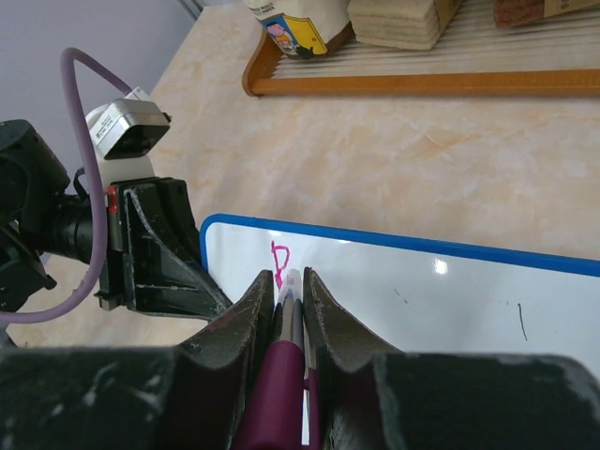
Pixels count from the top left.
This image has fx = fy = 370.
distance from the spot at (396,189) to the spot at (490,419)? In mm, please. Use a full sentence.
The estimated distance from the spot at (490,419) to the spot at (396,189) is 354 mm.
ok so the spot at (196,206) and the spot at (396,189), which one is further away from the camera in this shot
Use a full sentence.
Comparing the spot at (196,206) with the spot at (396,189), the object at greater depth is the spot at (196,206).
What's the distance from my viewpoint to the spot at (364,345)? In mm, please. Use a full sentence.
The camera sees the spot at (364,345) at a depth of 78 mm.
